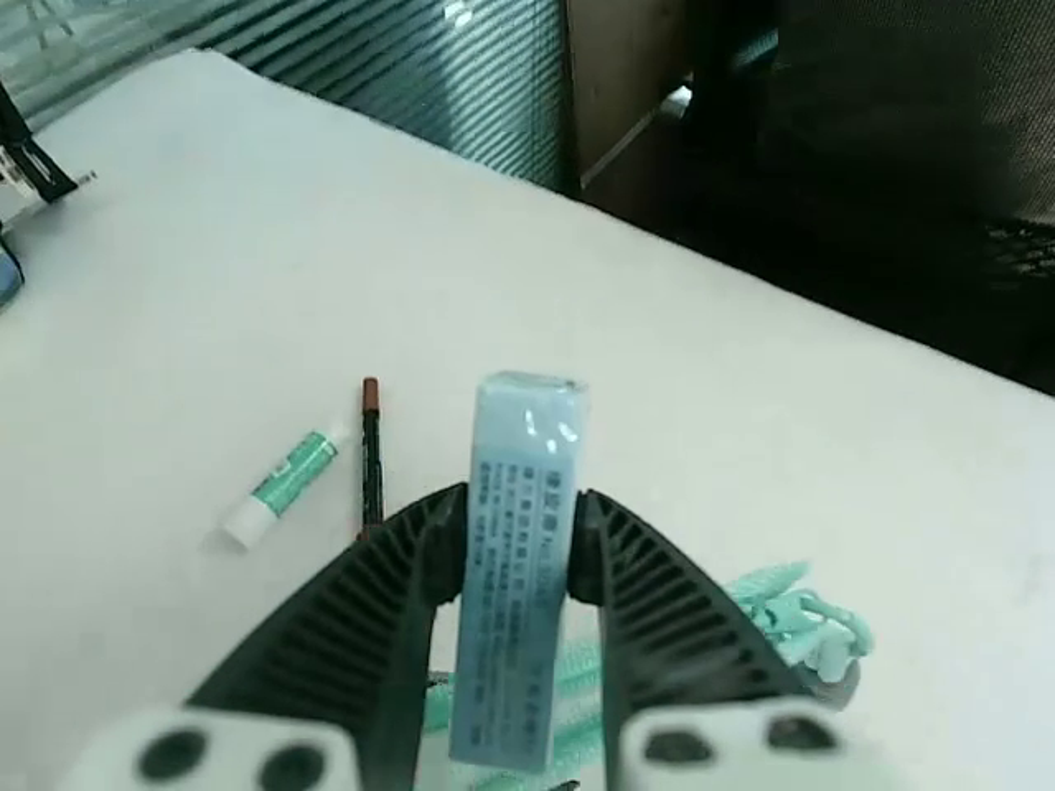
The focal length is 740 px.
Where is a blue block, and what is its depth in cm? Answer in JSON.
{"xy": [515, 562], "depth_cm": 13.5}
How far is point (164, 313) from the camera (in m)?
0.46
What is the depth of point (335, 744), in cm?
7.3
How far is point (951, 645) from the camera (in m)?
0.35
